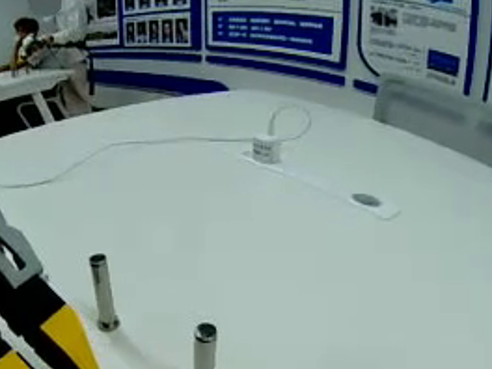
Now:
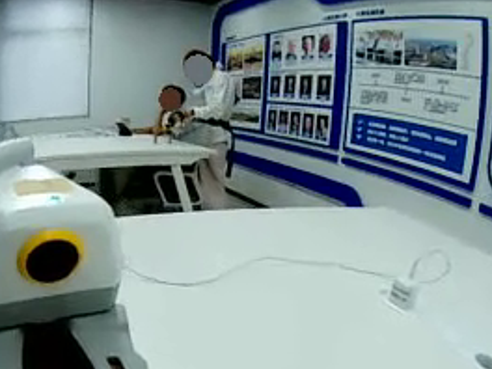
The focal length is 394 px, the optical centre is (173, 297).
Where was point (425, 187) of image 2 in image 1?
[295, 71]
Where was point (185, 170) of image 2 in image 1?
[47, 96]
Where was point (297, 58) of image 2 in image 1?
out of view
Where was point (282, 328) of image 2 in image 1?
[139, 198]
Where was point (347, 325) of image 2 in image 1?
[208, 185]
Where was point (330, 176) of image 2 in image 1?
[196, 75]
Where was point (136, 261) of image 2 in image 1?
[0, 173]
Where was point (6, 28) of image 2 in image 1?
out of view
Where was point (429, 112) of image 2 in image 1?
[291, 1]
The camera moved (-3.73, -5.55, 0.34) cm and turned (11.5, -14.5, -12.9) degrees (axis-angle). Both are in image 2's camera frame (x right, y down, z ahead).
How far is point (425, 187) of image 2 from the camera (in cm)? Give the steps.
In image 1: (295, 71)
Lens distortion: too large to triangulate
Estimated depth ~ 207.6 cm
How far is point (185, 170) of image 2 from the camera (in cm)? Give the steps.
In image 1: (47, 96)
Lens distortion: too large to triangulate
Estimated depth ~ 252.2 cm
